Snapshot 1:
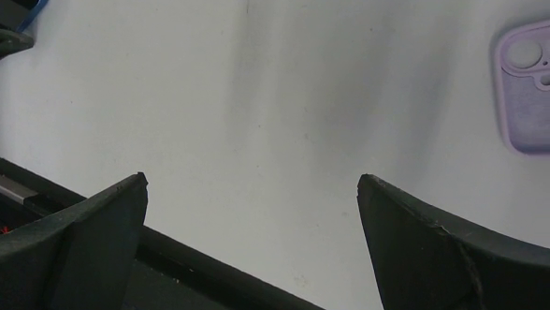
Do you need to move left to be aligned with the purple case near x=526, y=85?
no
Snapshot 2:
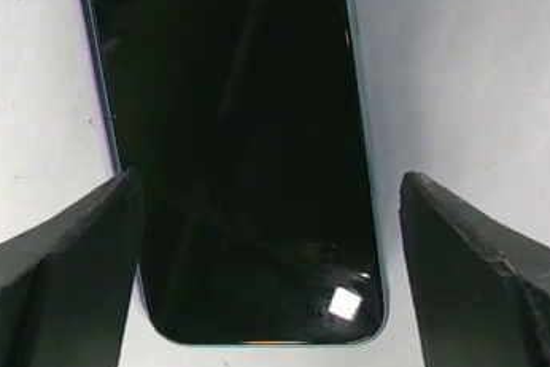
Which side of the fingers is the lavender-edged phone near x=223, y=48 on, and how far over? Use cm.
left 1.3 cm
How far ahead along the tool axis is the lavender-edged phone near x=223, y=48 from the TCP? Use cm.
around 4.2 cm
